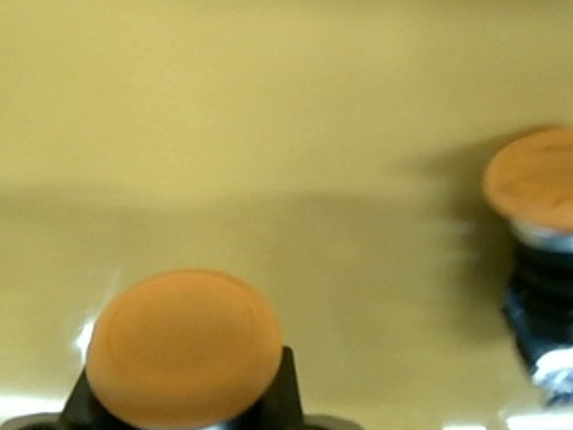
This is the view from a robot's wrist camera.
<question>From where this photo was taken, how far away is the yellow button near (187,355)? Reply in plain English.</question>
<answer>Relative to the camera, the yellow button near (187,355) sits at a depth of 13.7 cm.</answer>
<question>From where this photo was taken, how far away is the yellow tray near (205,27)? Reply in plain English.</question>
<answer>Relative to the camera, the yellow tray near (205,27) sits at a depth of 17.9 cm.</answer>
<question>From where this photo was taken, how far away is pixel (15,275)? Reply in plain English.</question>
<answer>Relative to the camera, pixel (15,275) sits at a depth of 21.9 cm.</answer>
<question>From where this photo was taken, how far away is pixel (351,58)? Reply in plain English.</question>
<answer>Relative to the camera, pixel (351,58) sits at a depth of 18.7 cm.</answer>
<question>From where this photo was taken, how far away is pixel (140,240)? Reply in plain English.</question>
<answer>Relative to the camera, pixel (140,240) sits at a depth of 21.4 cm.</answer>
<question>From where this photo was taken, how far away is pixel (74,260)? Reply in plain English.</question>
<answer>Relative to the camera, pixel (74,260) sits at a depth of 21.7 cm.</answer>
